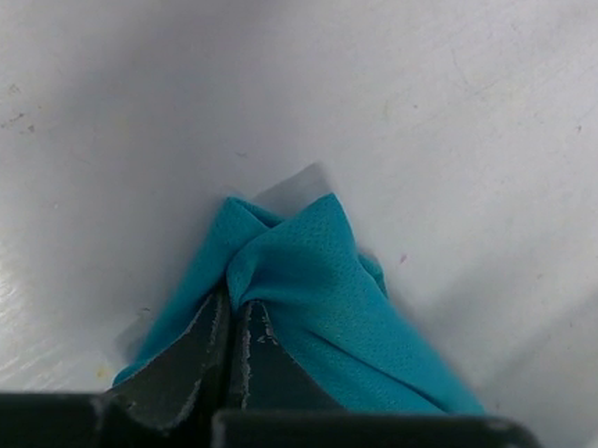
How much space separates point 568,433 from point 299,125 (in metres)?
0.236

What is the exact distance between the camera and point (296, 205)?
150mm

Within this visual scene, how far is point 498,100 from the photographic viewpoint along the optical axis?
6.51 inches

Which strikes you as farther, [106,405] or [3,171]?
[3,171]

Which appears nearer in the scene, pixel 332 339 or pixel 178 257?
pixel 178 257

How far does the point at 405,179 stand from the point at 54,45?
10.1cm

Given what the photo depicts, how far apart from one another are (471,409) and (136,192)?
163 mm

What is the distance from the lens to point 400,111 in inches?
5.98

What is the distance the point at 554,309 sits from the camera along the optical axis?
22.5 centimetres

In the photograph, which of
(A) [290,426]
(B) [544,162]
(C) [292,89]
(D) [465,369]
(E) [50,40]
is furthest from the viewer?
(D) [465,369]

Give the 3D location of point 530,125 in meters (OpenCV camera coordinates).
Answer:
(0.072, -0.031, 0.175)

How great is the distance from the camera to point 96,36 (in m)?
0.111

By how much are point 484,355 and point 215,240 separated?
0.132 metres

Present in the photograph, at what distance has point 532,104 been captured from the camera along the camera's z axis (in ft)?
0.563

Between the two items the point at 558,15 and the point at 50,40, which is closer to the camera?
the point at 50,40

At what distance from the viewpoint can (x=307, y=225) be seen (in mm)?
144

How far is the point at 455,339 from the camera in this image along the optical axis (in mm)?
206

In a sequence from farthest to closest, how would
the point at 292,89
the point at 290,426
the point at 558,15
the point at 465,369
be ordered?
the point at 465,369, the point at 558,15, the point at 292,89, the point at 290,426

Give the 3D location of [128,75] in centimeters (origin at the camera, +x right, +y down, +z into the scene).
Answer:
(-3.7, -3.2, 11.7)

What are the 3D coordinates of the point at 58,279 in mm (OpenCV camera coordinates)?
(-59, 14, 130)

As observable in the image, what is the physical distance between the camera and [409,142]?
0.158 meters

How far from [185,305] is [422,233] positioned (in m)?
0.078

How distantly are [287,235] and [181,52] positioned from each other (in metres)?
0.052
